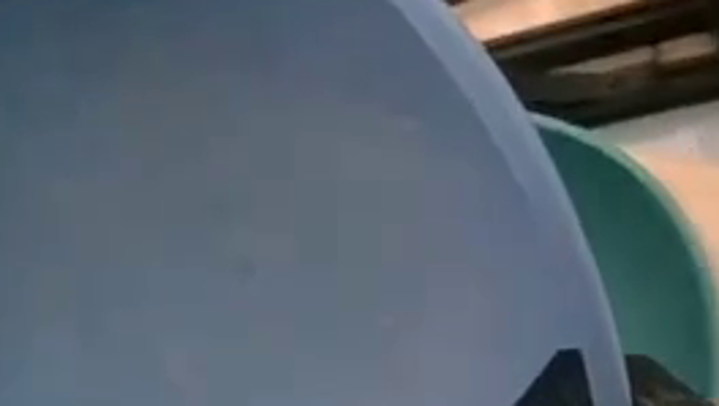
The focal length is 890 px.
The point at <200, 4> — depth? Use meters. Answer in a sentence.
I'd estimate 0.113 metres.
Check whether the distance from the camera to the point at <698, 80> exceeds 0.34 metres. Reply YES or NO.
YES.
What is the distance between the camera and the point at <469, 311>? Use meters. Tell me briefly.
Around 0.112 metres.
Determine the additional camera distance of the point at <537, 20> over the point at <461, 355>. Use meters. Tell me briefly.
Just about 0.399 metres.
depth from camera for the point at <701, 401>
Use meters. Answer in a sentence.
That's 0.083 metres.
